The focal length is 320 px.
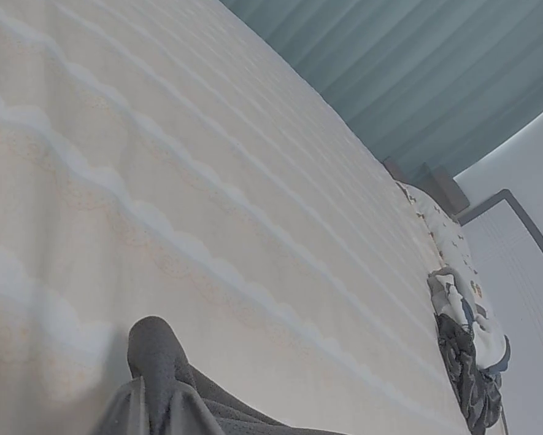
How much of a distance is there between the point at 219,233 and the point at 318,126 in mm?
594

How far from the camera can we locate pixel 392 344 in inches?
14.21

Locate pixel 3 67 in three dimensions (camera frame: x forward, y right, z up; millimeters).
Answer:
(120, -135, 85)

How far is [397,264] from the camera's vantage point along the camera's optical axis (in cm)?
59.1

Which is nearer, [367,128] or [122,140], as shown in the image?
[122,140]

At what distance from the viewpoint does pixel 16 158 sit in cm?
10.3

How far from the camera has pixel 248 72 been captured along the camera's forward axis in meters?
0.54

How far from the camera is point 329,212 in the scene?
41.1cm

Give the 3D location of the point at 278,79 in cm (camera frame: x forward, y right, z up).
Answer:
(71.6, 2.8, 31.0)

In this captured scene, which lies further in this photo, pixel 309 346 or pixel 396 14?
pixel 396 14

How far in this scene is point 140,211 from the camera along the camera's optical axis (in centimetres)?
15.3

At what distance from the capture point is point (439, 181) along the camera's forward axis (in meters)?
1.80

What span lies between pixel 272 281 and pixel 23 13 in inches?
10.37

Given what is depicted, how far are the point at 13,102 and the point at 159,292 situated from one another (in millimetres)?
120

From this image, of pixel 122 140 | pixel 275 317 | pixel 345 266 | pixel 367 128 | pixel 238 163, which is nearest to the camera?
pixel 122 140

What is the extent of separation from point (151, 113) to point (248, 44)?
2.115 ft

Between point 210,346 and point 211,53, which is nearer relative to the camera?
point 210,346

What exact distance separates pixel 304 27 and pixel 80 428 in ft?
5.19

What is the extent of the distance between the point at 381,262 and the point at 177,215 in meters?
0.40

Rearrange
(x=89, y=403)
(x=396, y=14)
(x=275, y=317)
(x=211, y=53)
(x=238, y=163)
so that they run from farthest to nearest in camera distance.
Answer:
(x=396, y=14)
(x=211, y=53)
(x=238, y=163)
(x=275, y=317)
(x=89, y=403)

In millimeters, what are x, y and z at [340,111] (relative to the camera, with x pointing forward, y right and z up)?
(1620, 360, 518)

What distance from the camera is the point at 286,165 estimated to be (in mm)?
382

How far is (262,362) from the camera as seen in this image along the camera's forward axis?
0.562 ft
